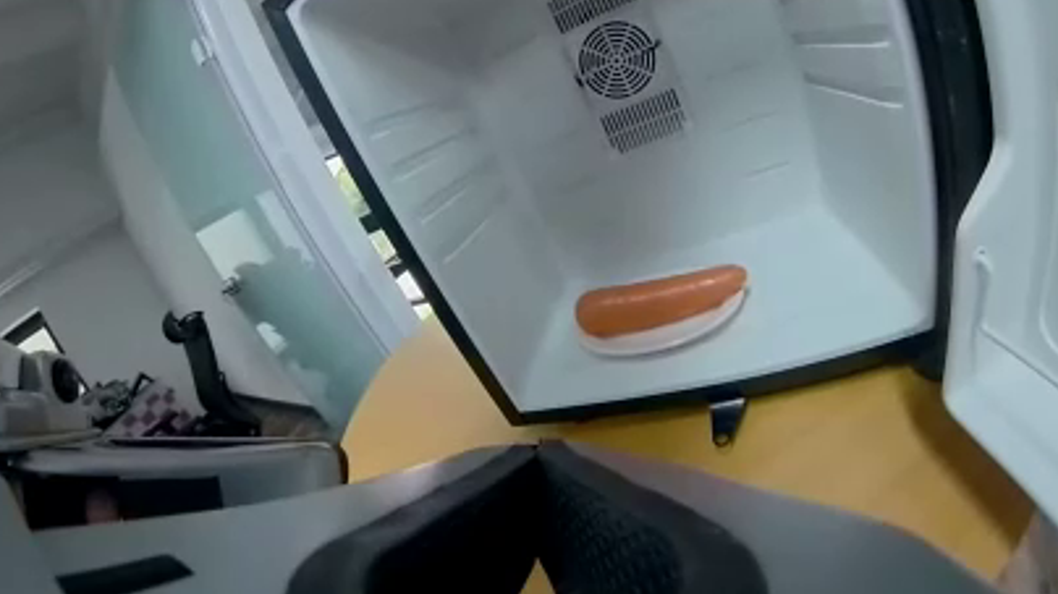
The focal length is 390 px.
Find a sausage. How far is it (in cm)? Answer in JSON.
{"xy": [608, 312], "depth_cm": 37.9}
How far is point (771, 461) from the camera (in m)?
0.26
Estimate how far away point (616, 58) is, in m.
0.39
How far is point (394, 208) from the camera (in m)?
0.30
